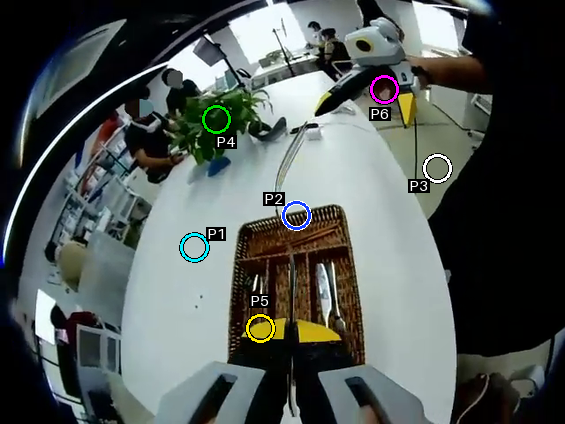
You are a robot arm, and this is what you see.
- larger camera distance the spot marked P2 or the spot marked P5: the spot marked P2
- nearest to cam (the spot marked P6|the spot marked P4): the spot marked P6
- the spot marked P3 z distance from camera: 117.0 centimetres
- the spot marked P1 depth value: 54.4 centimetres
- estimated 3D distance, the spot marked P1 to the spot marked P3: 176.6 centimetres
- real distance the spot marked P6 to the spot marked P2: 32.3 centimetres
